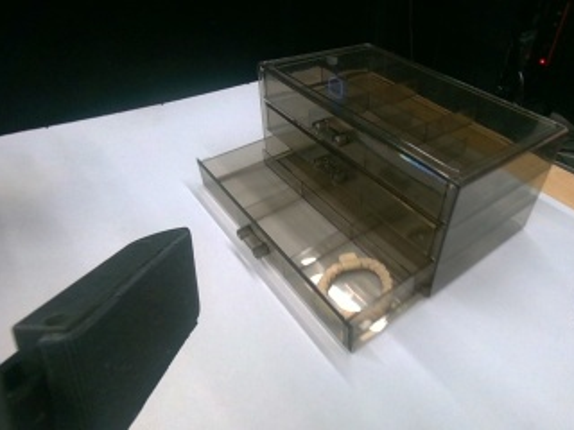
Input: Teleop here, how wide is the smoky drawer box at (395, 169) so I can set the jaws?
A: 23 cm
B: 12 cm
C: 3 cm
D: 6 cm
Output: A
Input: From where this photo was taken, how far away is the smoky drawer box at (395, 169)?
A: 26 cm
B: 54 cm
Output: A
